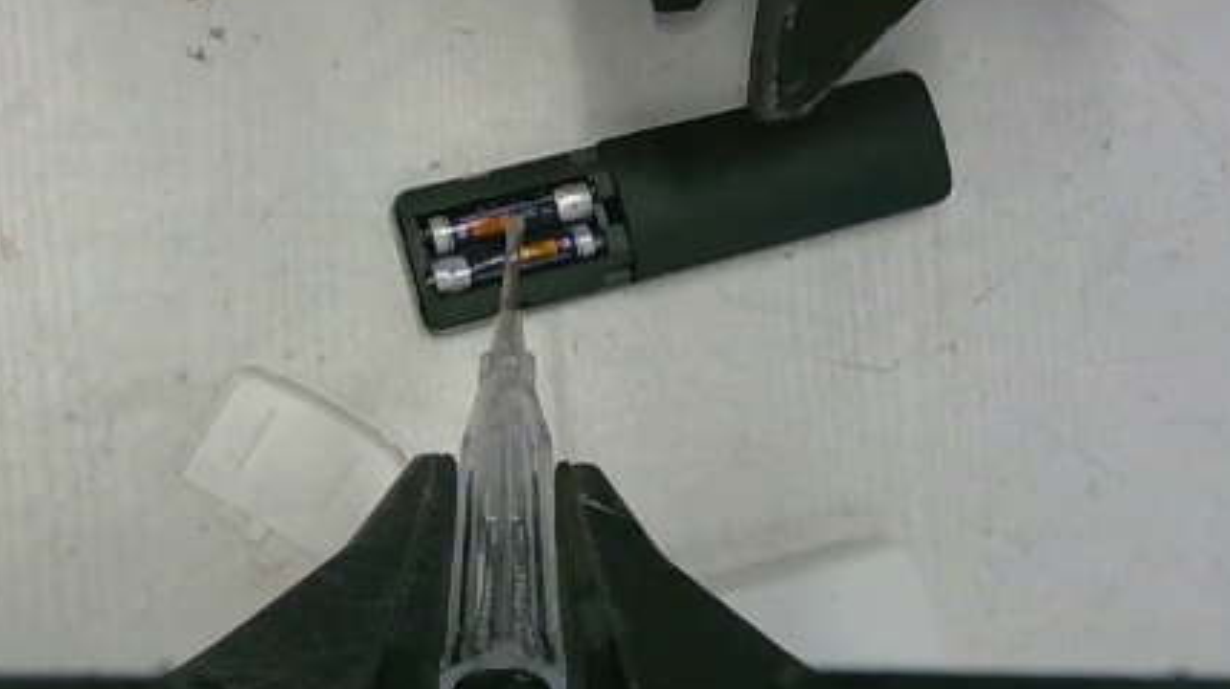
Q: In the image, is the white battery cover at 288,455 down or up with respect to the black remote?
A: down
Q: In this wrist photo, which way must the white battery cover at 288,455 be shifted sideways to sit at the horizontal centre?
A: right
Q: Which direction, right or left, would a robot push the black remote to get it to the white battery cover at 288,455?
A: left
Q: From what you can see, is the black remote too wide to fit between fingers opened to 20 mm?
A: yes
